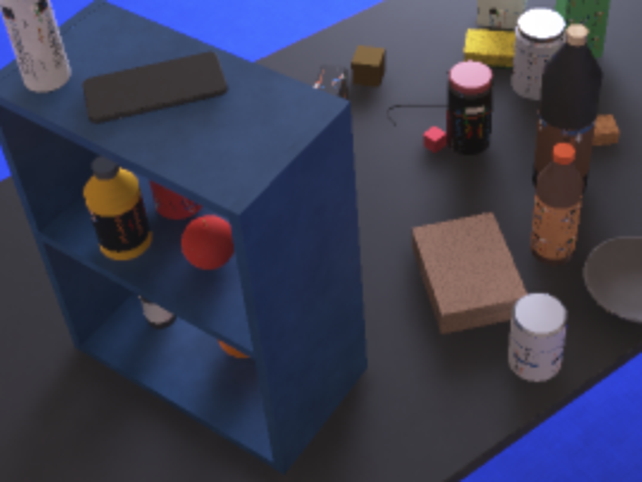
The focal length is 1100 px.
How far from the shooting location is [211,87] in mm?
1224

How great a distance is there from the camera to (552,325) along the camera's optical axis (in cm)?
147.2

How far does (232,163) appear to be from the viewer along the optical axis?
1.153 metres

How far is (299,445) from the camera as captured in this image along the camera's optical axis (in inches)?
58.43

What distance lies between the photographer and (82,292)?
1.573 metres

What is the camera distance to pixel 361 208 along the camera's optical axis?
178.5 cm

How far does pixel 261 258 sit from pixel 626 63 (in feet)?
3.498

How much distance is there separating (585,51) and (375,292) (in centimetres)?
47.3

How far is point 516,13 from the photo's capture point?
2032 millimetres

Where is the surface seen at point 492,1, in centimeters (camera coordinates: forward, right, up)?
(202.7, 32.2, 44.8)

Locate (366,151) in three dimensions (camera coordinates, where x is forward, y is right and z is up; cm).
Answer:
(187.1, 7.7, 15.3)

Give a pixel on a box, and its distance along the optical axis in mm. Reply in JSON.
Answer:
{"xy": [466, 273], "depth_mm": 1624}

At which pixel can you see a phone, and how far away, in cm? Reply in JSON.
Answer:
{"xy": [153, 87], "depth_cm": 123.1}

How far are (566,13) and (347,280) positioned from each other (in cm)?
77.2

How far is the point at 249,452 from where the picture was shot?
1.503 meters

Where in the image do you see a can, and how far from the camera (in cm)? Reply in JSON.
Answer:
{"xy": [32, 32], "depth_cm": 118.1}

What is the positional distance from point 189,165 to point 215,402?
49.0cm
